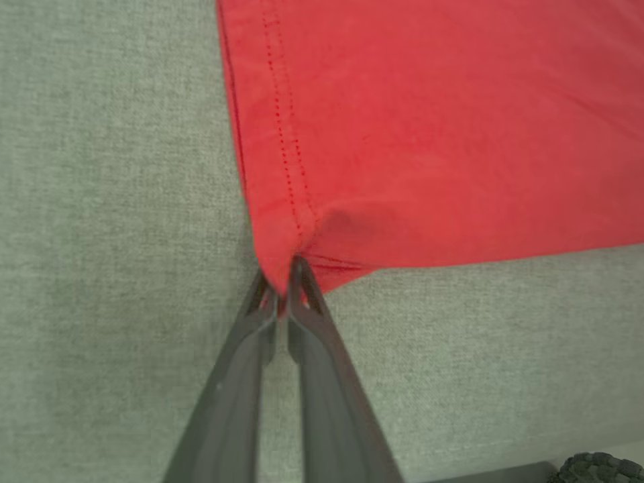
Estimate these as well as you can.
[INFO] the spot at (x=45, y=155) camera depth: 7.5 cm
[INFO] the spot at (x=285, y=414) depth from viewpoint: 9.8 cm
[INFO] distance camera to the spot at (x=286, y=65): 10.0 cm
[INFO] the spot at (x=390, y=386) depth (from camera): 10.8 cm
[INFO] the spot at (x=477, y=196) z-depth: 11.7 cm
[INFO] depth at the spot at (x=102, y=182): 8.0 cm
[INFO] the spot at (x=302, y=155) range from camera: 9.8 cm
